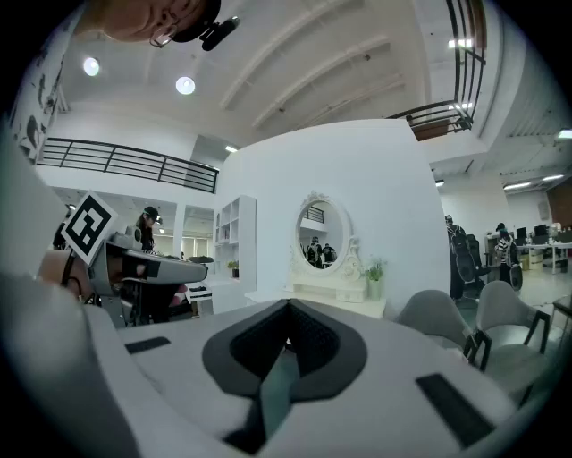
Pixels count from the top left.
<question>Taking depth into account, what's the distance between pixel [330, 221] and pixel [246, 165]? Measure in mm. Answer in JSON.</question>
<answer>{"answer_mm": 2048}</answer>
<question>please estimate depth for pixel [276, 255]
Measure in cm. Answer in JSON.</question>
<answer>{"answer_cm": 149.1}</answer>
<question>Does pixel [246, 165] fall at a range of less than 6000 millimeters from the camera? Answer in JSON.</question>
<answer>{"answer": true}</answer>
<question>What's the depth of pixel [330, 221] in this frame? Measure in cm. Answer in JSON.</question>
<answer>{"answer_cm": 110.1}</answer>
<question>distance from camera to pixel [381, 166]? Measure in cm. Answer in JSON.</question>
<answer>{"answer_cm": 83.3}</answer>
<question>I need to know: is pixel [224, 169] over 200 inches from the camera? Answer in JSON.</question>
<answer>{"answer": false}</answer>
